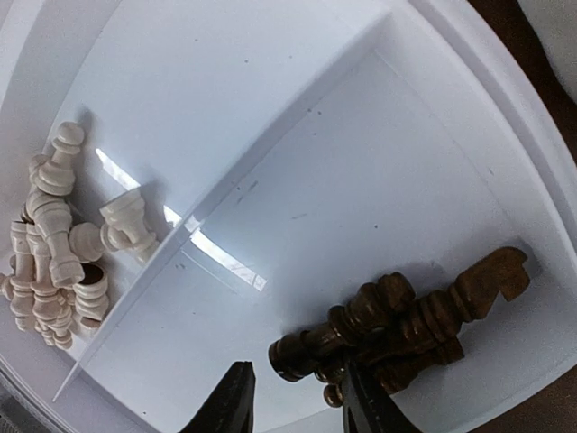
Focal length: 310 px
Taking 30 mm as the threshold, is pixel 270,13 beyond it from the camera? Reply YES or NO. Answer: YES
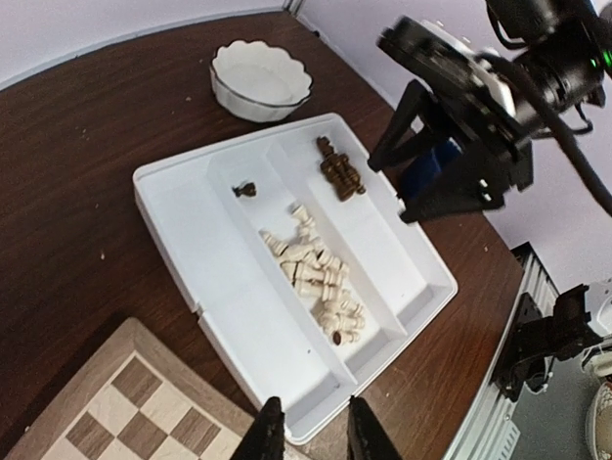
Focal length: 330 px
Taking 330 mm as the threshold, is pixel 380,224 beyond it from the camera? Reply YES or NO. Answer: YES
